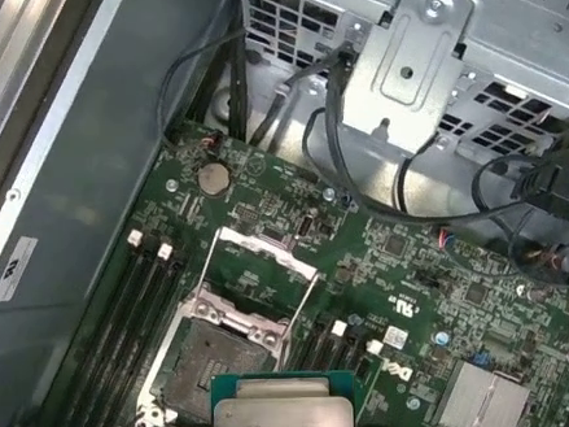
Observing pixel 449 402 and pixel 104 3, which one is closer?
pixel 104 3

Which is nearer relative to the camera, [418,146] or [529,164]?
[418,146]

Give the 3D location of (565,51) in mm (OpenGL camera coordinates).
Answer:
(138, 79, -264)

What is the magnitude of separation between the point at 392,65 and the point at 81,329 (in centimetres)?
23.9

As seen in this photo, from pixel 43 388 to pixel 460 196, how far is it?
11.72 inches

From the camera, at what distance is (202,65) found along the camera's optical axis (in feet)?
1.134

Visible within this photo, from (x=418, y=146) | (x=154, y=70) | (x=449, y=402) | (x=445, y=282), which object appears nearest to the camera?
(x=418, y=146)

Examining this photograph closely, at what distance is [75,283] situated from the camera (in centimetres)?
28.8

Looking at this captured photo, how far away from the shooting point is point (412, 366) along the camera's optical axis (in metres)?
0.320

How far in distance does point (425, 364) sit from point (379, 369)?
0.031 metres

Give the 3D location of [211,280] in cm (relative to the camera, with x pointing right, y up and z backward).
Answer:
(-4.6, -4.3, -32.3)

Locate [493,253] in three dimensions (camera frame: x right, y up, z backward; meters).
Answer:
(0.132, -0.026, -0.332)

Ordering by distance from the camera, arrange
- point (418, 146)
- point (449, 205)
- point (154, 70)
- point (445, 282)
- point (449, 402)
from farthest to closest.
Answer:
point (449, 205)
point (445, 282)
point (449, 402)
point (154, 70)
point (418, 146)

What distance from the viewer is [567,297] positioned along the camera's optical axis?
1.081ft

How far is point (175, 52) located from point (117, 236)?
118 mm

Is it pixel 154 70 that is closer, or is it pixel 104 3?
pixel 104 3

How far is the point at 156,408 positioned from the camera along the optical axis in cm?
30.6

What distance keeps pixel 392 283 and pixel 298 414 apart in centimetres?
18.6

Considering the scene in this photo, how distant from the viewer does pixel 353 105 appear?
0.256 m

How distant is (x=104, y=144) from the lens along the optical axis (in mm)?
252

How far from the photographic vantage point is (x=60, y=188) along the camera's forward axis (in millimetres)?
222

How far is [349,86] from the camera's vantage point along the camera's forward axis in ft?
0.844

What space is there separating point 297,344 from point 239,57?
0.625 ft
